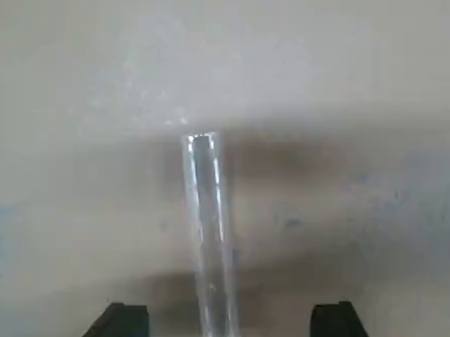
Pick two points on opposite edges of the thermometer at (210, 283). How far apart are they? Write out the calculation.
True size ≈ 1.8 cm
Opposite edges: (196, 285), (232, 281)
Size in pixels = √((232 - 196)² + (285 - 281)²) = 36 px
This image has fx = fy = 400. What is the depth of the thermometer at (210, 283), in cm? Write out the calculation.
Distance = focal length · true size / size in pixels = 400 · 1.8 / 36 = 20.0 cm
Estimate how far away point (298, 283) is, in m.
0.20
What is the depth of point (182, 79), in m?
0.18
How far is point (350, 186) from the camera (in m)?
0.19
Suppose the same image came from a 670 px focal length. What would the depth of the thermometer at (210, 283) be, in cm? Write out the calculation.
Distance = focal length · true size / size in pixels = 670 · 1.8 / 36 = 33.5 cm
